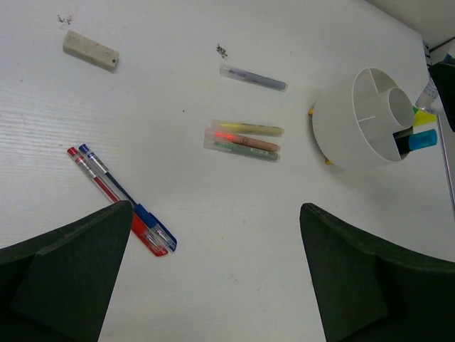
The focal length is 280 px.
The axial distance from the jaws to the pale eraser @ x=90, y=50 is 21.4 centimeters.
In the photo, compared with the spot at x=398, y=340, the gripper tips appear higher.
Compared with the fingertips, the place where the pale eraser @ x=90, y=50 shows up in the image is higher.
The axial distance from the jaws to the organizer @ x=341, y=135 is 21.5 centimeters.
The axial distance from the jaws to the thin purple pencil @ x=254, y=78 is 29.1 centimeters.
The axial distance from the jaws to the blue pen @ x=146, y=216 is 7.3 centimeters.
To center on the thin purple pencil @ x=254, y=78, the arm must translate right.
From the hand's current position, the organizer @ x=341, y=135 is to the right.
